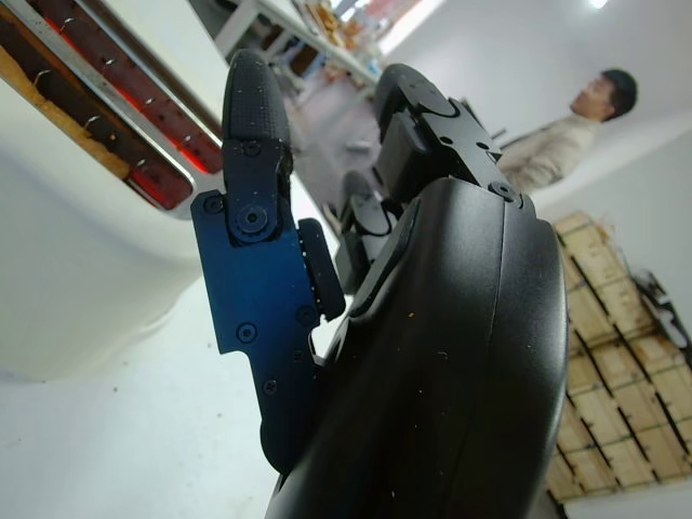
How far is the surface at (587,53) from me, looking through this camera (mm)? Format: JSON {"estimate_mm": 2436}
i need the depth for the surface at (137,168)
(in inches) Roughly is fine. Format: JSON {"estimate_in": 6}
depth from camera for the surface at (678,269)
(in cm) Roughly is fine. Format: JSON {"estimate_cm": 218}
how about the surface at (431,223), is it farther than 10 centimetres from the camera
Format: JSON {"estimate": false}
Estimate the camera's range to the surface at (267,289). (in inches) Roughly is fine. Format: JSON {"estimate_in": 3}
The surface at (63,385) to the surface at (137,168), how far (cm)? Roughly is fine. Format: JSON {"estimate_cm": 15}
